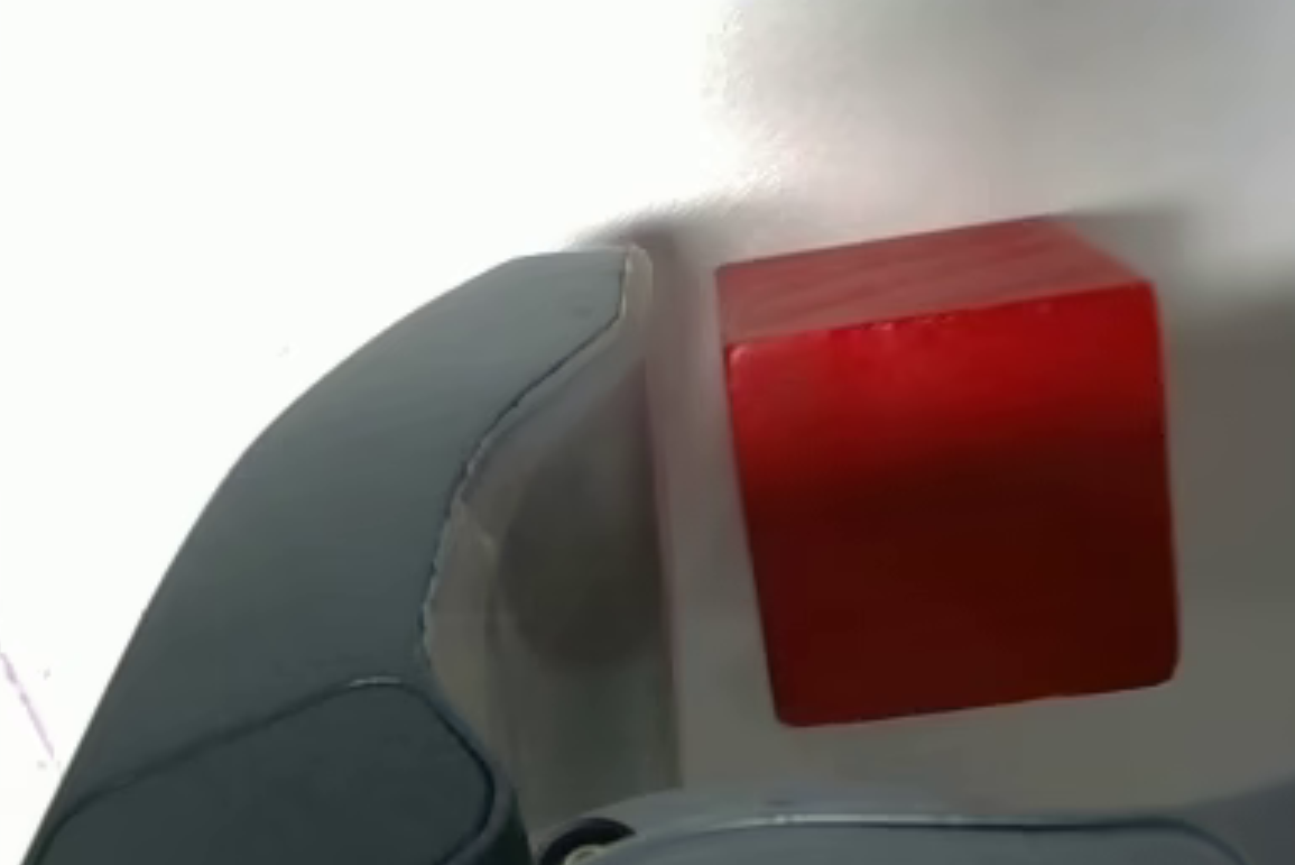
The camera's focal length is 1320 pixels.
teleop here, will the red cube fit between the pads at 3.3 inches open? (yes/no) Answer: yes
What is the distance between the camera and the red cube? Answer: Its depth is about 4.6 inches.
